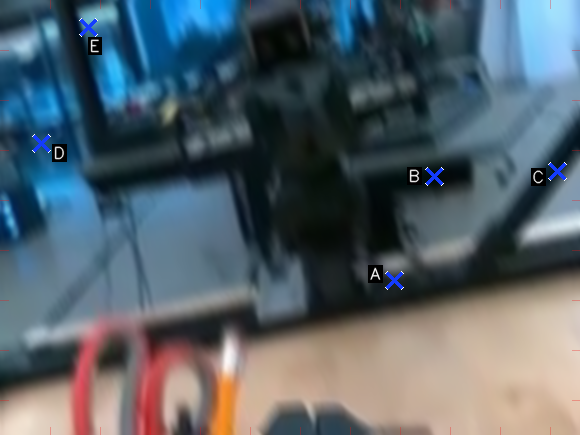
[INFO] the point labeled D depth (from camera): 473.1 centimetres
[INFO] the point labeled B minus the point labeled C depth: 43.5 centimetres
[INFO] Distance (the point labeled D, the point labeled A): 432.3 centimetres
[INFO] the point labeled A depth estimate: 76.8 centimetres
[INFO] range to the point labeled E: 135.5 centimetres
